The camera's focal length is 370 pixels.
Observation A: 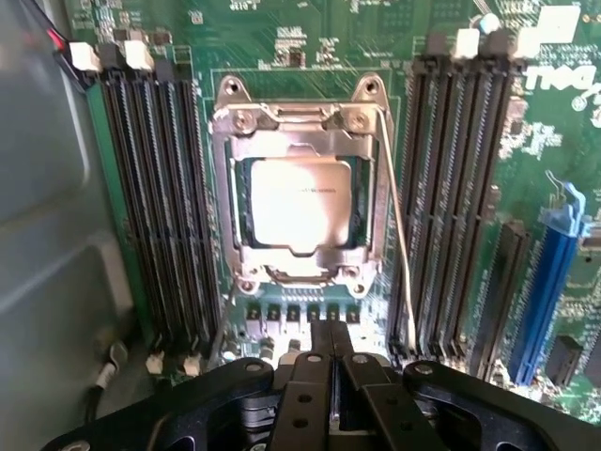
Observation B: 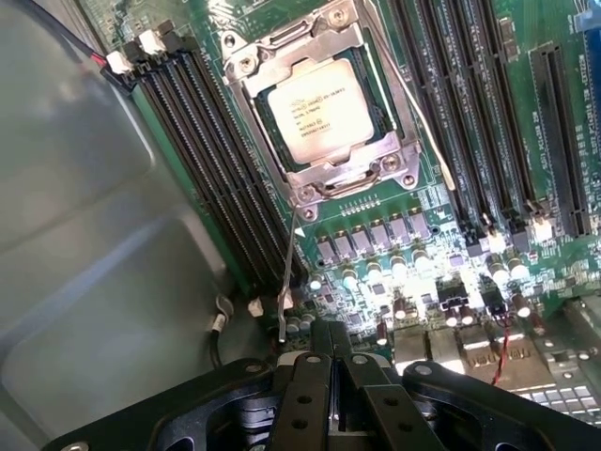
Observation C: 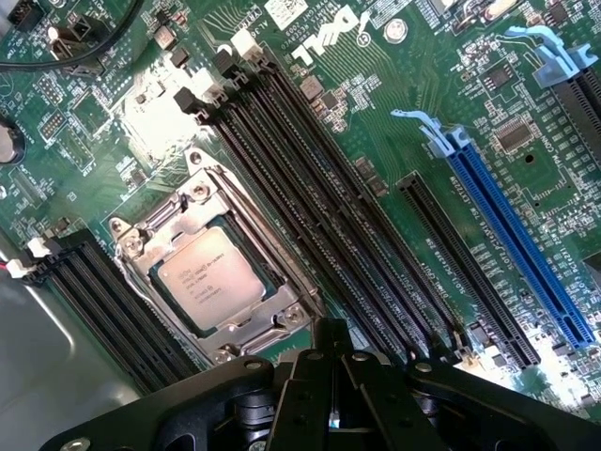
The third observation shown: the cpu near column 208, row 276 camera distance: 16.8 centimetres
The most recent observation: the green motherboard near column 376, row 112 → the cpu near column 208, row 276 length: 10.1 centimetres
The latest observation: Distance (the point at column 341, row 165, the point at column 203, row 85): 5.9 centimetres
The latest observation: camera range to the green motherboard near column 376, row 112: 14.1 centimetres
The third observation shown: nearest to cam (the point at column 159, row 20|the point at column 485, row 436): The point at column 485, row 436
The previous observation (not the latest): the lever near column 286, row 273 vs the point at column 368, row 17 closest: The point at column 368, row 17
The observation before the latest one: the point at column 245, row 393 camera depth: 9.3 centimetres
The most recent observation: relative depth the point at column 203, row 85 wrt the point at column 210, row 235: -2.9 centimetres
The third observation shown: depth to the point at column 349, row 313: 16.2 centimetres
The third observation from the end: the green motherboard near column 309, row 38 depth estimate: 14.2 centimetres
